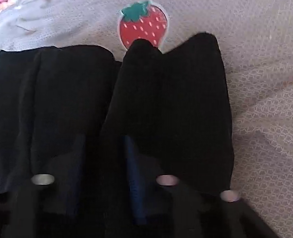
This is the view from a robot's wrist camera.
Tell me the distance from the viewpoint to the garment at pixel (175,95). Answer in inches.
I'd estimate 5.4 in.
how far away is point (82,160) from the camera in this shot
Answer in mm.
Point (82,160) sits about 97 mm away.
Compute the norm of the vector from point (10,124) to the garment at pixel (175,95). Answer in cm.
About 13.2 cm apart.
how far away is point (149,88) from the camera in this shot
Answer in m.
It's about 0.136 m away.
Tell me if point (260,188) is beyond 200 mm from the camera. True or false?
false
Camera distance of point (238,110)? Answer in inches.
Approximately 5.6 in.
